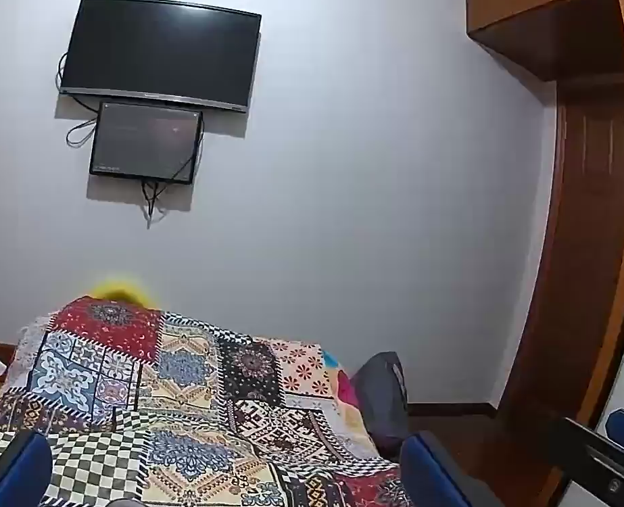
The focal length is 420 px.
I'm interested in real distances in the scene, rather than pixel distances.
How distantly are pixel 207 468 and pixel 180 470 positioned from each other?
0.035 metres

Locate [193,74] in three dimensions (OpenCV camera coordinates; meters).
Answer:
(-0.411, -0.691, 1.423)

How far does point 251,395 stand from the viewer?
81.7 centimetres

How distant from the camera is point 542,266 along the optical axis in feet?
6.815

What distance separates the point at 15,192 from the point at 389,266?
5.291 feet

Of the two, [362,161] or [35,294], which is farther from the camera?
[362,161]

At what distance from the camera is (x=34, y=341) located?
673mm

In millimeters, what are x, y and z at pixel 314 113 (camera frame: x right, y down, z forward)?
(26, -578, 1662)

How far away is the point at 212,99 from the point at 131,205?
0.509m

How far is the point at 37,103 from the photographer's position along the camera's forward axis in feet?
4.231

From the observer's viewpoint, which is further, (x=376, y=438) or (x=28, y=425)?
(x=376, y=438)

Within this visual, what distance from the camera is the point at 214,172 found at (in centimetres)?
156.3

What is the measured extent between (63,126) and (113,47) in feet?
1.190

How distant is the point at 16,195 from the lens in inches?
51.43

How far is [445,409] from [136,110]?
2.094m

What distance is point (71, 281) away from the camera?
142.8cm

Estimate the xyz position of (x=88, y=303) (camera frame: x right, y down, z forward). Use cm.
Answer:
(-51.6, 10.8, 86.0)

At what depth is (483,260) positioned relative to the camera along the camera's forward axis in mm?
2051

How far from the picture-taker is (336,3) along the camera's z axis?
163.1 cm

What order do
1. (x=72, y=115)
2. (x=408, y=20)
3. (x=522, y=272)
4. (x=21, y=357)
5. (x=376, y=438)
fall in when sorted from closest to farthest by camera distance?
(x=21, y=357), (x=72, y=115), (x=376, y=438), (x=408, y=20), (x=522, y=272)

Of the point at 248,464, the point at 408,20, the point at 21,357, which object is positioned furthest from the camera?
the point at 408,20

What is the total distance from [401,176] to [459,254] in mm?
500

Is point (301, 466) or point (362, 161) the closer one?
point (301, 466)
